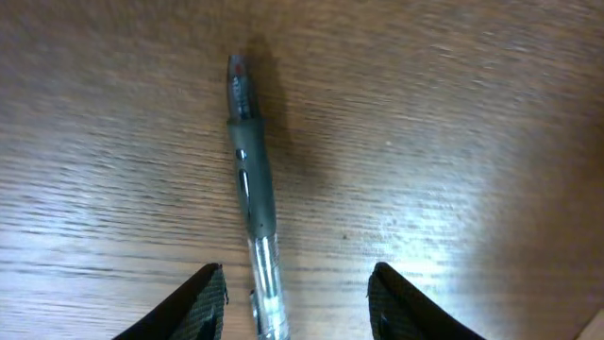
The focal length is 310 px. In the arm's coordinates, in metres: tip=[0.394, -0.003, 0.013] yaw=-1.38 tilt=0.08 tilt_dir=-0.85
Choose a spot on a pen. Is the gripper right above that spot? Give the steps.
Pen: pixel (247, 170)
Going straight down, the gripper lands at: (296, 235)
Error right in the image ≈ -0.015 m
Error up in the image ≈ 0.031 m
Image right, in the arm's axes = (cos(yaw), sin(yaw)) = (cos(-1.38), sin(-1.38)) = (0.190, -0.982)
Image up, in the arm's axes = (-sin(yaw), cos(yaw)) = (0.982, 0.190)
Move = error right × image right + error up × image up = -0.015 × (0.190, -0.982) + 0.031 × (0.982, 0.190) = (0.028, 0.021) m
New position = tip + move = (0.394, -0.003) + (0.028, 0.021) = (0.422, 0.018) m
Length of the move = √(0.028² + 0.021²) = 0.035 m
Lined up (within 0.02 m)? 0.035 ≥ 0.02, so no
